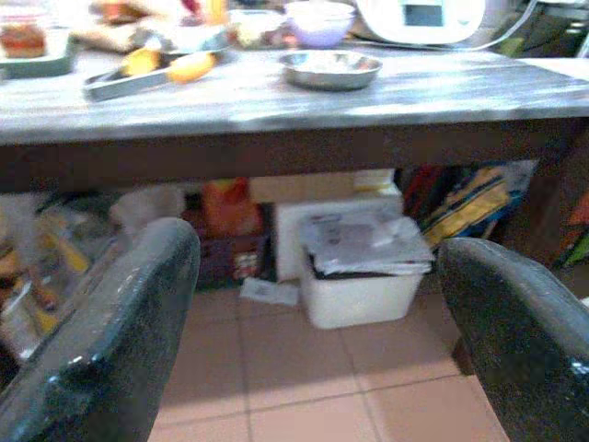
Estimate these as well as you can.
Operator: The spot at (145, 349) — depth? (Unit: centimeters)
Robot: ~6.7cm
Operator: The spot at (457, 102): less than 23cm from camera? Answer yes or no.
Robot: no
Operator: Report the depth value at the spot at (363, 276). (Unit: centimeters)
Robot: ~95.8cm
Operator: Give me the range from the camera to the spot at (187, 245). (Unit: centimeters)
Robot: ~8.9cm
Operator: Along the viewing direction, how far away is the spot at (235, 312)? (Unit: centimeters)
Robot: ~112.8cm
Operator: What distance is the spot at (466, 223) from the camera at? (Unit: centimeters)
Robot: ~101.3cm
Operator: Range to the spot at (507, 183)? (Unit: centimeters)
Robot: ~92.4cm
